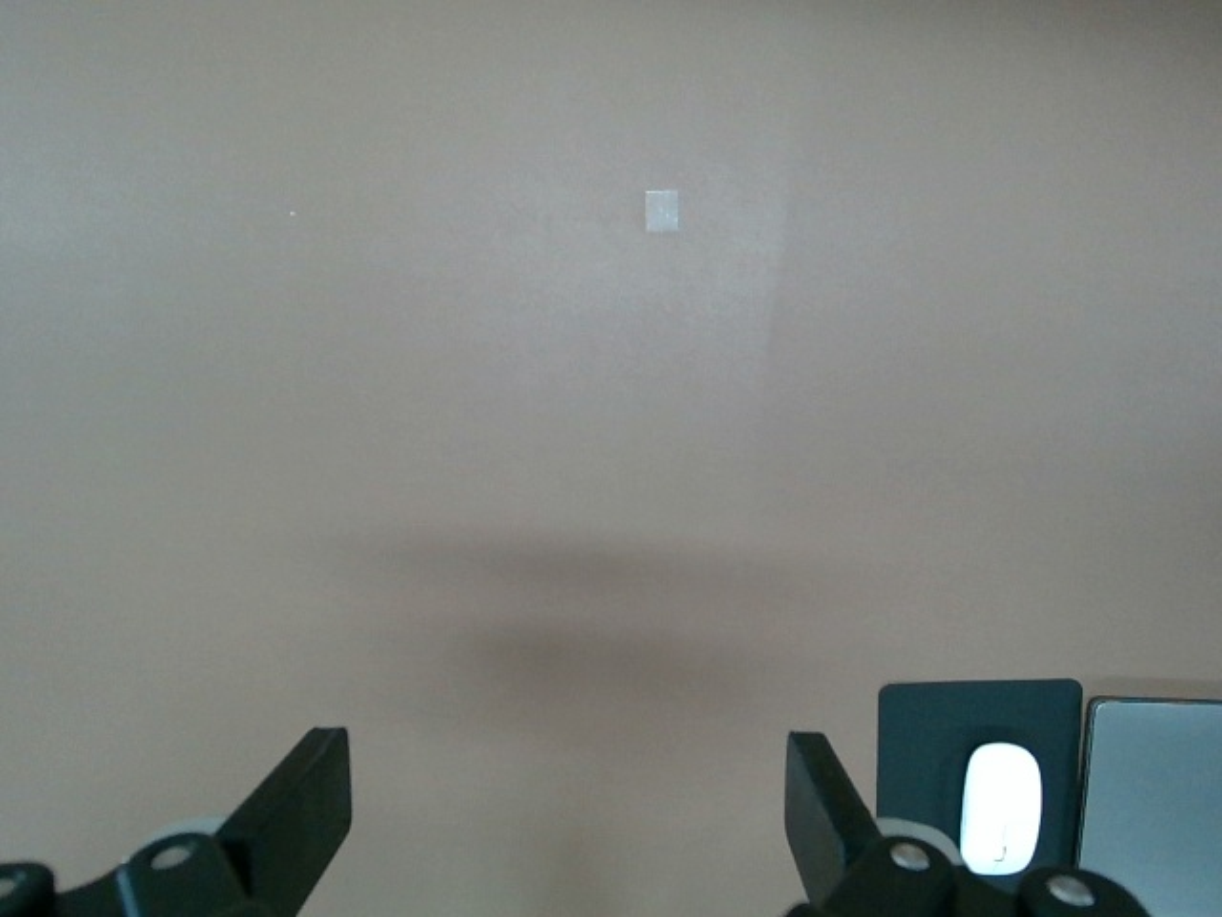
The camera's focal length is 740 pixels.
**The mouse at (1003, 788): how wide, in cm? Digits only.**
6.1

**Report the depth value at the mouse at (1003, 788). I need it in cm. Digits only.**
57.9

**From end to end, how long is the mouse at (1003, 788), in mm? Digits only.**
108

